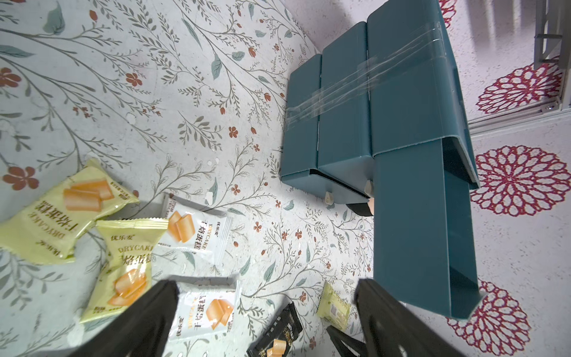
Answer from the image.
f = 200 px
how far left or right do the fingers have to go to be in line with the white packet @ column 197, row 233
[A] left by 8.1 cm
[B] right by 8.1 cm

[A]

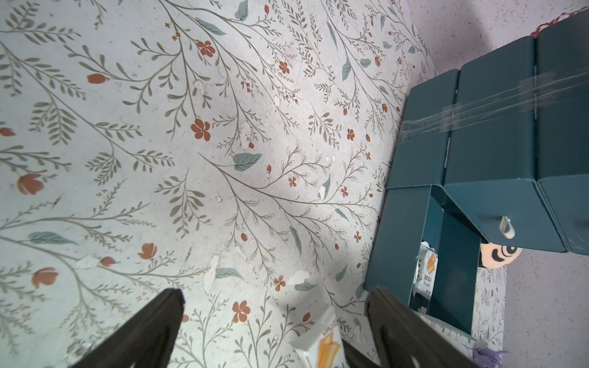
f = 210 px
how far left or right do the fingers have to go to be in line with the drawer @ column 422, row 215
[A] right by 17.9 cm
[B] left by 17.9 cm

[A]

